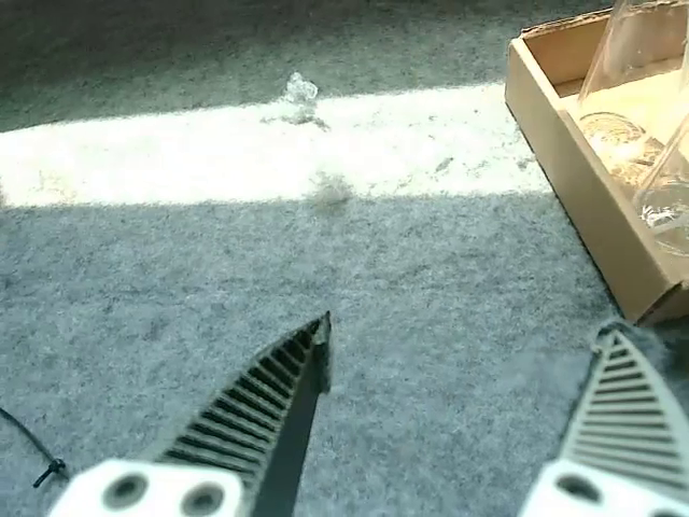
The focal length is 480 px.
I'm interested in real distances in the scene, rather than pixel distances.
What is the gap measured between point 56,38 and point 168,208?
0.705 ft

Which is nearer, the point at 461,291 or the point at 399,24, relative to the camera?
the point at 461,291

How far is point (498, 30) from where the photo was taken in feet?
1.03

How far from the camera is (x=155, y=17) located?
14.78 inches

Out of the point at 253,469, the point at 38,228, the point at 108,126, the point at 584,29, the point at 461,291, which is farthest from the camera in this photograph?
the point at 108,126

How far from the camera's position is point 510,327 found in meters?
0.22

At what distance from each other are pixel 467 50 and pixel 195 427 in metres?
0.29

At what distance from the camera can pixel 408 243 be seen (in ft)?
0.82

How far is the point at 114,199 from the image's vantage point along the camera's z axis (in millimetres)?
292

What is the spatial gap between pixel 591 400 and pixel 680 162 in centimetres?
21.5

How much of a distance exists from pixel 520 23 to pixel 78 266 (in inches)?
12.15

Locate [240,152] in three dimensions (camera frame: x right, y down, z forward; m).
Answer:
(-0.063, -0.065, 0.296)

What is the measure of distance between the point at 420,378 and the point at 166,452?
14.7cm

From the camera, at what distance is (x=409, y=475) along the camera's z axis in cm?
19.8

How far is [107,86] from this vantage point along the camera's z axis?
1.129 ft

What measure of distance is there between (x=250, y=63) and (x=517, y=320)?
244mm

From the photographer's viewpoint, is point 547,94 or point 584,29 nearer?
point 547,94

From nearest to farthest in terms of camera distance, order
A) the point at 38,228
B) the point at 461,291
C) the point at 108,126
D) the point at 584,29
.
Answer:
the point at 461,291 → the point at 584,29 → the point at 38,228 → the point at 108,126

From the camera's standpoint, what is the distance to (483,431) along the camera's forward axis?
0.662 feet

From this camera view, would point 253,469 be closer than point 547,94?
Yes

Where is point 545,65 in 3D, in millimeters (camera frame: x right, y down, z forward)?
(112, -108, 272)

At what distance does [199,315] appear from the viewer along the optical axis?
0.807 feet

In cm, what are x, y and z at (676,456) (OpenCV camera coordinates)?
(5.3, 3.1, 7.7)
